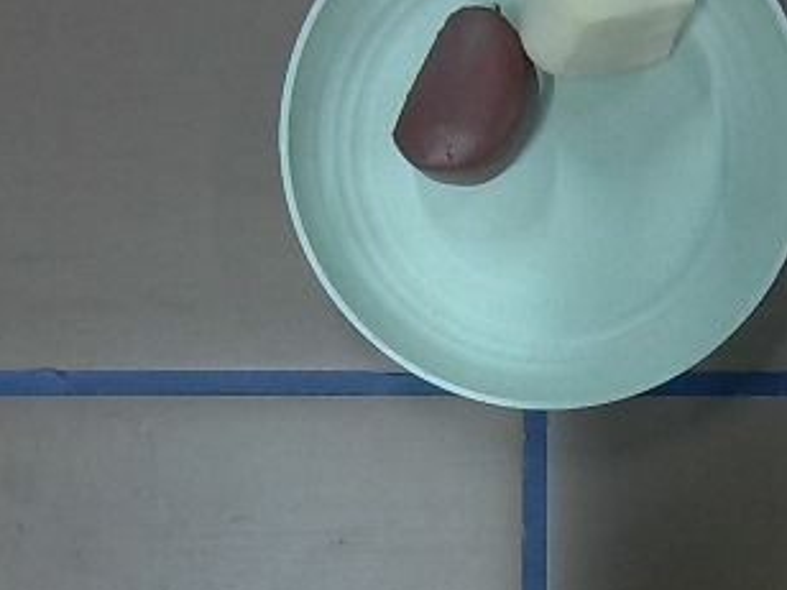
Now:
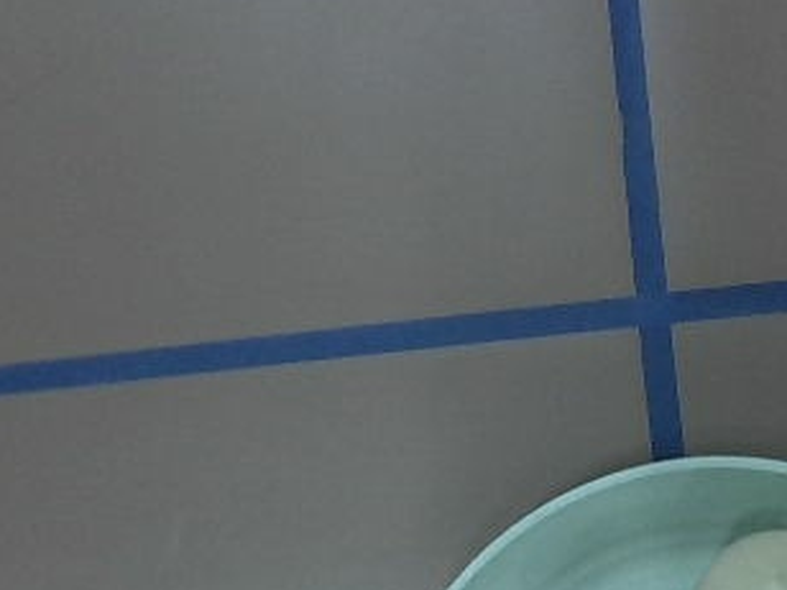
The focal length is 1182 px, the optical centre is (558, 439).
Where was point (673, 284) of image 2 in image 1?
out of view
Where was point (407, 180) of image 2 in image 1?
out of view
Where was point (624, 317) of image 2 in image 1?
out of view
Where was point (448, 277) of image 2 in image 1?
out of view
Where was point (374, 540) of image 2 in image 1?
out of view
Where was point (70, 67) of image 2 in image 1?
out of view
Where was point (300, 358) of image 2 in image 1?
out of view
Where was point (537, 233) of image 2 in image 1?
out of view
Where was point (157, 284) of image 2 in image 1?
out of view
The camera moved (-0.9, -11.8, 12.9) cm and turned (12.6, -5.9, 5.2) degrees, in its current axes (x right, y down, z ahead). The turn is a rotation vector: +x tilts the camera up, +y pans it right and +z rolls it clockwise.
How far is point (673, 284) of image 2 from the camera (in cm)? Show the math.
Match in image 1: out of view, so can't triangulate
Depth by eye ≈ 36.9 cm
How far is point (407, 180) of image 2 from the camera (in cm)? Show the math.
Match in image 1: out of view, so can't triangulate
Depth by eye ≈ 38.0 cm
